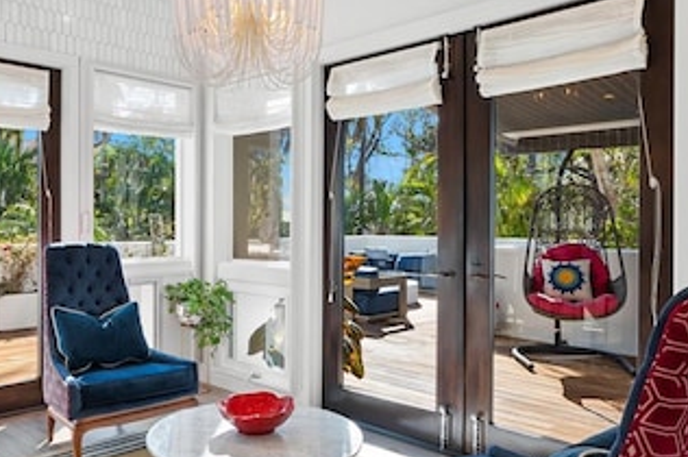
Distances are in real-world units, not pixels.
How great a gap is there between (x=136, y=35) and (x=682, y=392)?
418cm

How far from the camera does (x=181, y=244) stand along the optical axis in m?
4.93

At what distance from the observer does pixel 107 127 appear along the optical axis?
4405 mm

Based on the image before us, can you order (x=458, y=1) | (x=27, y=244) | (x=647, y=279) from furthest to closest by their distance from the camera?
(x=27, y=244) > (x=458, y=1) > (x=647, y=279)

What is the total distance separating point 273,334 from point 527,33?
8.16 ft

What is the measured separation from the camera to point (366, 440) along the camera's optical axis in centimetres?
371

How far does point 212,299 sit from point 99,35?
1975mm

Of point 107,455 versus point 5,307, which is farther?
point 5,307

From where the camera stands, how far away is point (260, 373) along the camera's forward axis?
4466 millimetres

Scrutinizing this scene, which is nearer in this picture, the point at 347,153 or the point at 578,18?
the point at 578,18

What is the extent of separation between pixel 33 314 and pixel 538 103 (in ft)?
10.8

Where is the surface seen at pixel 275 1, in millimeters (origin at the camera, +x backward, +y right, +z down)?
(-2482, -272, -879)

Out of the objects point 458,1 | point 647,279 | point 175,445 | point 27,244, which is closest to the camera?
point 175,445

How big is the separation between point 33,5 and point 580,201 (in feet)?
11.2

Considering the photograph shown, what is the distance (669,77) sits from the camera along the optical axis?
9.23ft

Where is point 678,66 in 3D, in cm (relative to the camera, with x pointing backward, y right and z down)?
(-274, 133, -65)

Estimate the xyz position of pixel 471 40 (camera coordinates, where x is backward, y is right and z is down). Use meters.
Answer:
(-3.43, 0.65, -0.98)

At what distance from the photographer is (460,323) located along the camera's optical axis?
3.51 m

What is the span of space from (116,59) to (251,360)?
2.32 meters

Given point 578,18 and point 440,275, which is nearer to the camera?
point 578,18

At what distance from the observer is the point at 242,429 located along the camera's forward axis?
249 centimetres

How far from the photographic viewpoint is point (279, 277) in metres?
4.33

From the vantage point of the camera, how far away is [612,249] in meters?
3.05
